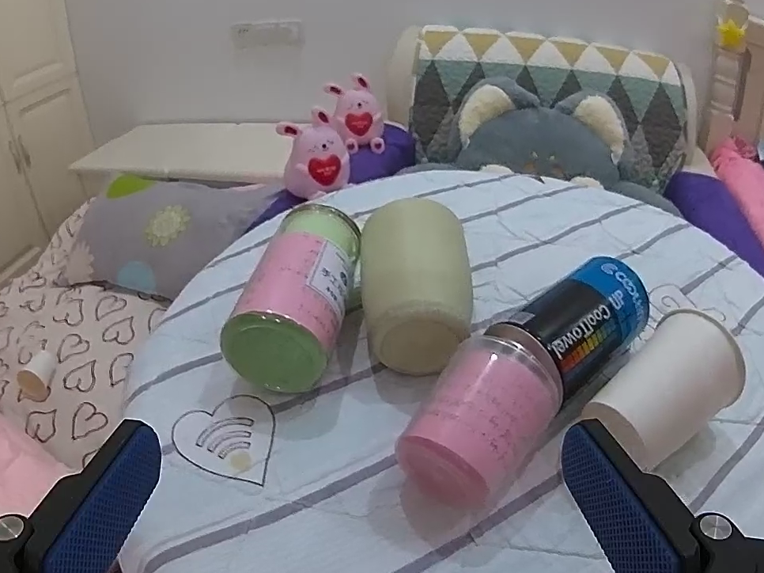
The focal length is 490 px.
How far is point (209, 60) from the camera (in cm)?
146.8
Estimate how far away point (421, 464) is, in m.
0.220
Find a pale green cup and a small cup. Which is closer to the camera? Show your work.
Pale green cup: at (417, 292), depth ≈ 28.9 cm
Small cup: at (38, 377), depth ≈ 84.2 cm
Compare the depths: 28.9 < 84.2
Closer to the camera: pale green cup
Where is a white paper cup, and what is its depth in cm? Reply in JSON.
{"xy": [668, 388], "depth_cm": 21.3}
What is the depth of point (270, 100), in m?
1.486
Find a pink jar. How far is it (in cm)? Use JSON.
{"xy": [470, 419], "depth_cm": 21.2}
